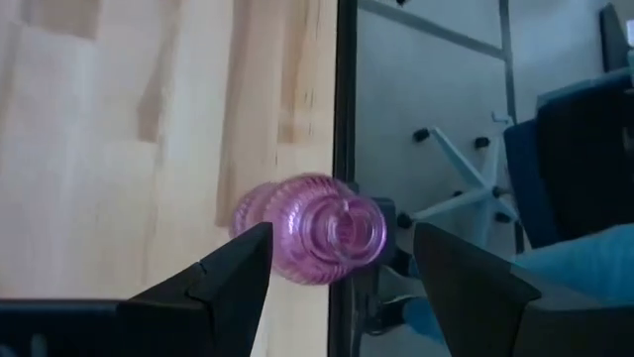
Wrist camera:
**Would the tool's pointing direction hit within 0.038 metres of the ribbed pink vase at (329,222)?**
Yep.

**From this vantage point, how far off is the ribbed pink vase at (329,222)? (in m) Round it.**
Approx. 0.16 metres.

